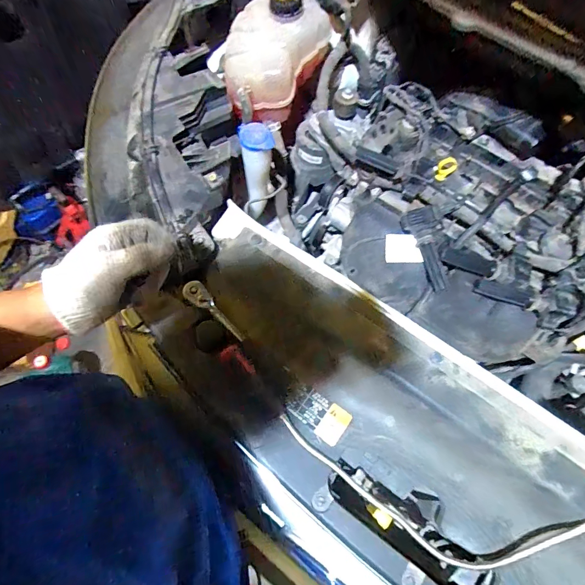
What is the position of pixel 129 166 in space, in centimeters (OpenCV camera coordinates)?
(-24.5, -19.0, 56.5)

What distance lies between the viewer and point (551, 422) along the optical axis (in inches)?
17.24

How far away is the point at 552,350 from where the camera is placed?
0.636m

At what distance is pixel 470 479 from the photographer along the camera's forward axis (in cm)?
44.5

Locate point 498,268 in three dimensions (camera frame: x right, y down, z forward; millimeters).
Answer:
(332, -39, 609)

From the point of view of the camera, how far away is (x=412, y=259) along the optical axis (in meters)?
0.670

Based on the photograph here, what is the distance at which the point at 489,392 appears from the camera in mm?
450

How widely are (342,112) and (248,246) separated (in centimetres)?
45.0

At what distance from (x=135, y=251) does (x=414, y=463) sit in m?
0.405

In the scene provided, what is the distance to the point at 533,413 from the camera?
0.441 meters

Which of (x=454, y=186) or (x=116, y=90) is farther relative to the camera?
(x=454, y=186)

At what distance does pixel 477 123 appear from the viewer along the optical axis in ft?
2.515

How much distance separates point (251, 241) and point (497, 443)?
0.393 metres

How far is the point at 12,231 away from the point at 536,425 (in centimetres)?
166.1

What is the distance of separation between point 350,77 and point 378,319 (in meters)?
0.691

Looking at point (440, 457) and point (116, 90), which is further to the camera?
point (116, 90)

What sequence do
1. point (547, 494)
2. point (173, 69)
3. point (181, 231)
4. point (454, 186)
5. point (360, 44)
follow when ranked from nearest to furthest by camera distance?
point (547, 494) → point (181, 231) → point (173, 69) → point (454, 186) → point (360, 44)

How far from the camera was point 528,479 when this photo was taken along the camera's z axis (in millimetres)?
419

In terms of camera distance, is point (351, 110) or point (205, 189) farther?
point (351, 110)

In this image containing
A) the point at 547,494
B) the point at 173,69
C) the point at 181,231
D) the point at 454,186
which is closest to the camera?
the point at 547,494

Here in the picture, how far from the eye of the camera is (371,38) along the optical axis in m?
0.830

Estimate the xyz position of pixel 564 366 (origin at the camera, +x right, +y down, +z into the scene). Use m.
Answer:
(0.527, 0.144, 0.730)

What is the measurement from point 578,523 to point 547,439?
0.281 feet
